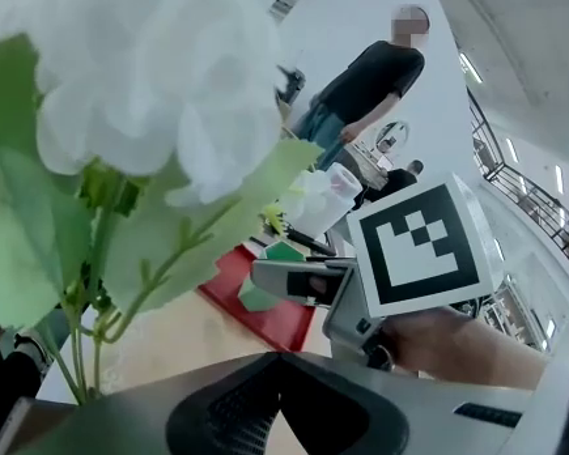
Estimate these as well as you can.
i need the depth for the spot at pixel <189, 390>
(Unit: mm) 44 mm.
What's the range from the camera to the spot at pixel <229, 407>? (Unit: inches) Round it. 2 in.
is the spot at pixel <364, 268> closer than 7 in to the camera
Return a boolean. True
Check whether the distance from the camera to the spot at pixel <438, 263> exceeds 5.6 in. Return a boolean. False
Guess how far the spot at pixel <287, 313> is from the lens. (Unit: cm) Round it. 29 cm.
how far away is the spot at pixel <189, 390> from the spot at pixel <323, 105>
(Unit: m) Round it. 1.39 m.
